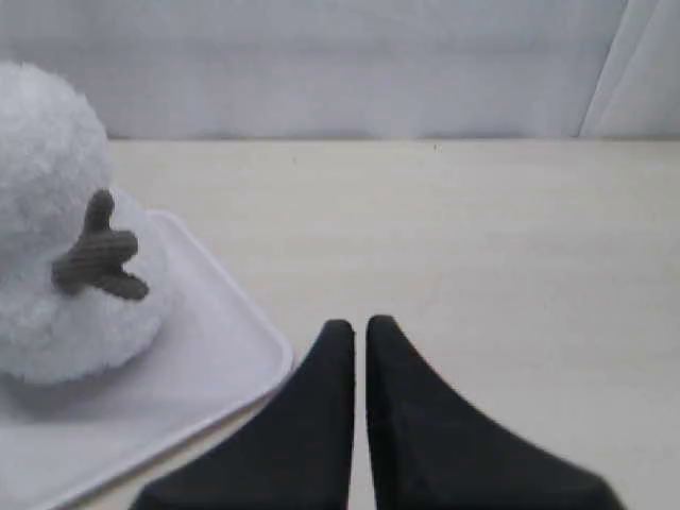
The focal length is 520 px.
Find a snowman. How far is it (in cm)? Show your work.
Position in the image: (64, 224)
Edges: (85, 97), (85, 375)
Apparent span = 375 − 97 = 278 px
Real span ≈ 17.2 cm
Depth = focal length × real span / apparent span = 520 × 17.2 / 278 = 32.2 cm
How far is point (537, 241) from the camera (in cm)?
50.3
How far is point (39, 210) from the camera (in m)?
0.283
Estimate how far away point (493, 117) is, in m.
0.691
